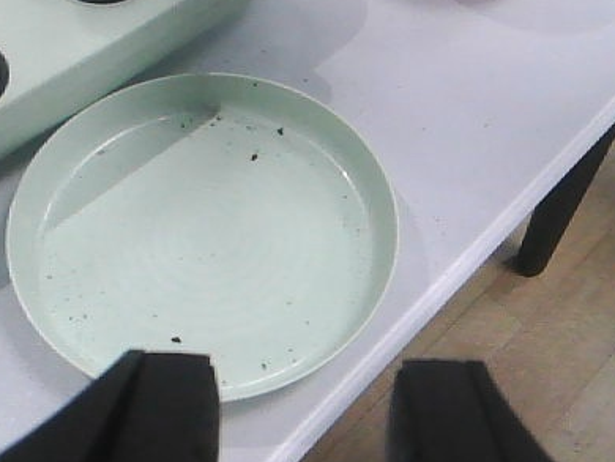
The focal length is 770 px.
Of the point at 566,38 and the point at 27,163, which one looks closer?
the point at 27,163

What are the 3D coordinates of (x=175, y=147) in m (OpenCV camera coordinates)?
(-0.070, -0.044, 0.412)

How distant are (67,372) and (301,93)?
0.608 feet

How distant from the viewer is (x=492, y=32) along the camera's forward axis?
1.577 feet

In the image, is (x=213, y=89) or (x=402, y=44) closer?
(x=213, y=89)

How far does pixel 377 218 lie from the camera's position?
39.0cm

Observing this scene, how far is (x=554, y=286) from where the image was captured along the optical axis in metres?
1.335

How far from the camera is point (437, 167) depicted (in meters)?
0.422

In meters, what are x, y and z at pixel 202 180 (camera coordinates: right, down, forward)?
(-0.055, -0.026, 0.402)

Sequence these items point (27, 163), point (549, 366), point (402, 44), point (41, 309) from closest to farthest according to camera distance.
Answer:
point (41, 309) → point (27, 163) → point (402, 44) → point (549, 366)

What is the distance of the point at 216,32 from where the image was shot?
46.5 cm

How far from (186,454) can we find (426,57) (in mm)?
408

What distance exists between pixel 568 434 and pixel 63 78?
105.4 centimetres

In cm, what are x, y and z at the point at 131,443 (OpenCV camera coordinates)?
(-2.1, 2.5, 9.1)

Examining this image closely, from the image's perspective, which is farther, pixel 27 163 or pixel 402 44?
pixel 402 44

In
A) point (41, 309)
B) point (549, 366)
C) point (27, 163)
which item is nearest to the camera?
point (41, 309)

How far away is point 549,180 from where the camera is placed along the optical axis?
42.6 cm

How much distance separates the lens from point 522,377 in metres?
1.241

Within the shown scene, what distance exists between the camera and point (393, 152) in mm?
426

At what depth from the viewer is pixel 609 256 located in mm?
1375

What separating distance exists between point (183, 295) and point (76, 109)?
112mm

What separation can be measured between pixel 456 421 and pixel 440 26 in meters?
0.419

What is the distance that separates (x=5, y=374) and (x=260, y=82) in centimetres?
19.4
